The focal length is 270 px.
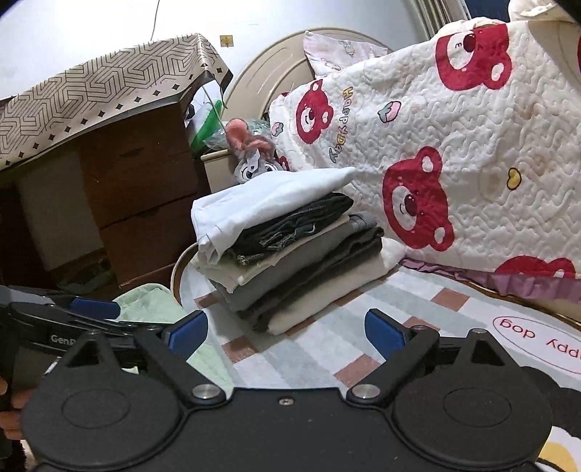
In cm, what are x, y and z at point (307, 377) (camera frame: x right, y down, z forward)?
(3.5, 20.3, 39.6)

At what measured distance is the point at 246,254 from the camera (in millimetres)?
438

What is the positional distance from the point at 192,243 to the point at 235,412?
2.663ft

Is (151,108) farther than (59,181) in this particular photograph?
No

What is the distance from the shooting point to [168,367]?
0.063 m

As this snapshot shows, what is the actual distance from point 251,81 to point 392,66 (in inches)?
35.61

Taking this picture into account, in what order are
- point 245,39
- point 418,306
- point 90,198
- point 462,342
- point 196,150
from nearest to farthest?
point 462,342
point 418,306
point 90,198
point 196,150
point 245,39

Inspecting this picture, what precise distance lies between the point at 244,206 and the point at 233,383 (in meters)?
0.305

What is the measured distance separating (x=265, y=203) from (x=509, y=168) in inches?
18.34

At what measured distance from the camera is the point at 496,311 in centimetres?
39.7

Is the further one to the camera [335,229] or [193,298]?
[193,298]

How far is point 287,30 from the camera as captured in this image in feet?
3.944

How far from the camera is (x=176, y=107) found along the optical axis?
66.3 centimetres

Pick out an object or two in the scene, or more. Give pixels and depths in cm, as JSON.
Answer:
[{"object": "patterned cover", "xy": [91, 94], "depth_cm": 47.7}]

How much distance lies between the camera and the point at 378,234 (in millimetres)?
560

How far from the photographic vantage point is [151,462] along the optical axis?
0.033m

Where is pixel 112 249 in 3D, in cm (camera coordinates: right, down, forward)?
(-51.9, -0.1, 68.3)

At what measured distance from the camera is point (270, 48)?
116.3 cm
